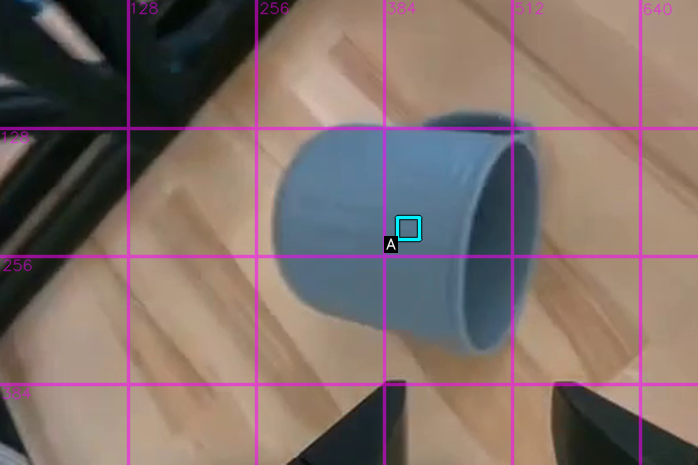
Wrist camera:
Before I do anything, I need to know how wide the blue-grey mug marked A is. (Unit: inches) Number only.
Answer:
2.9
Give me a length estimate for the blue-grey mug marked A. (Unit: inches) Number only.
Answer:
4.3
